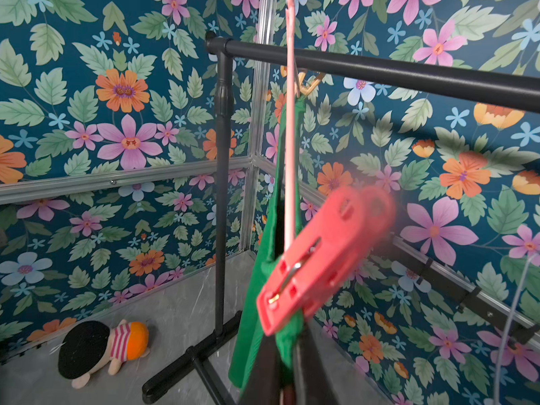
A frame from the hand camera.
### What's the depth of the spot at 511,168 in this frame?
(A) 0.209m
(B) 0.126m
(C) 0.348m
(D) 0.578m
(C)

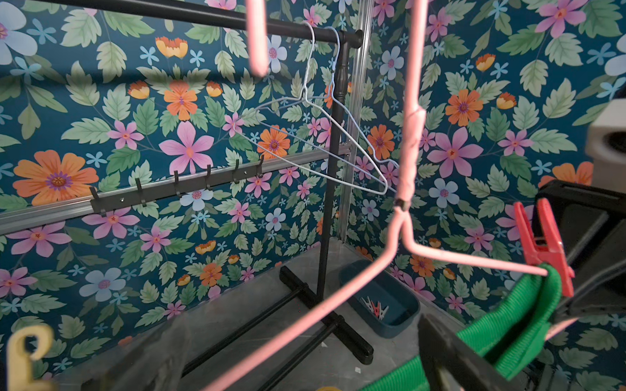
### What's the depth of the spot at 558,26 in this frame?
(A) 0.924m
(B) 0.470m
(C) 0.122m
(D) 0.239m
(B)

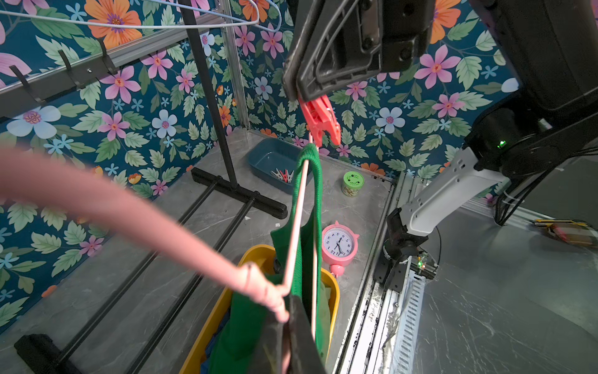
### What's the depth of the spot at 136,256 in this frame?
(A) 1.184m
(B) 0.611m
(B)

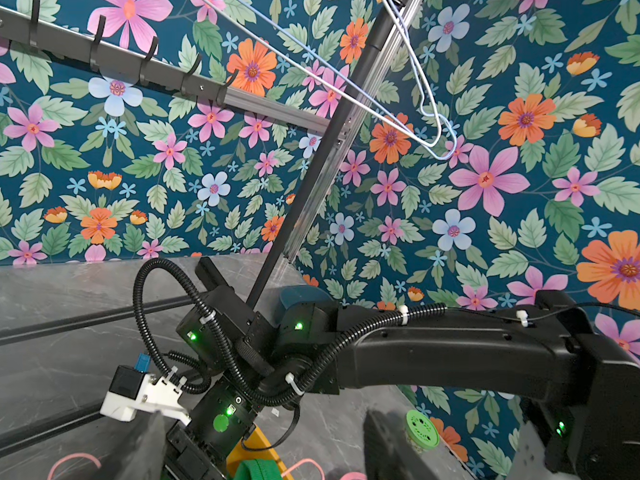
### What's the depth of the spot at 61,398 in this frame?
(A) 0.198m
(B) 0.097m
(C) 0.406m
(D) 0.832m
(C)

